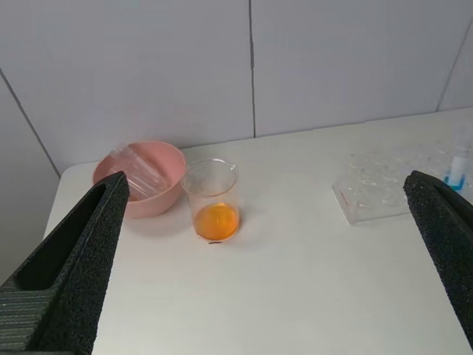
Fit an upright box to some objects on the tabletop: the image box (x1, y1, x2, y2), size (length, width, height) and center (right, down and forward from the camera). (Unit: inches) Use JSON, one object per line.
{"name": "glass beaker", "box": [182, 159, 240, 243], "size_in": [3.3, 3.1, 3.7], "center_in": [-1.3, 1.5, 21.2]}

